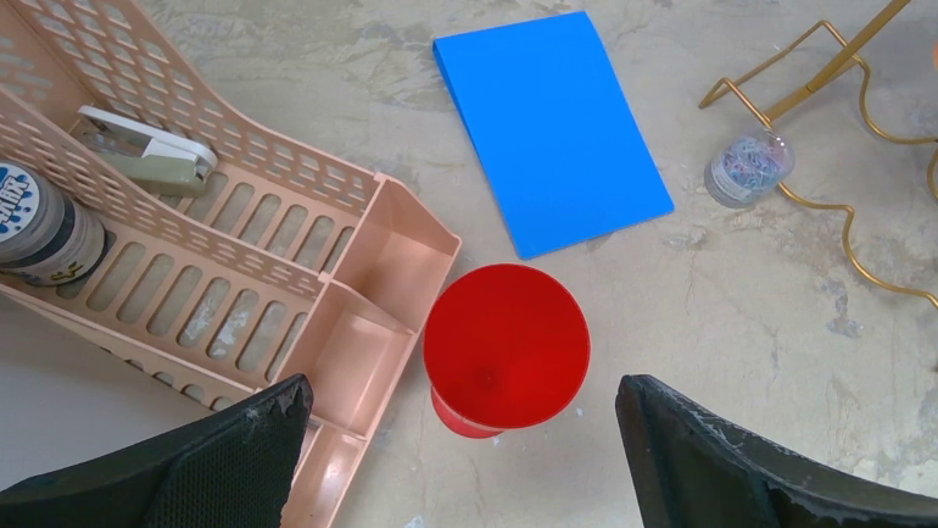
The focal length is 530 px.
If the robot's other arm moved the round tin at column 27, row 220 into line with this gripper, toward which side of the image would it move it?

right

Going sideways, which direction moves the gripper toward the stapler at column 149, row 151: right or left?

left

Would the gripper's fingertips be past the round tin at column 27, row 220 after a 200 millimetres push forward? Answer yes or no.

yes

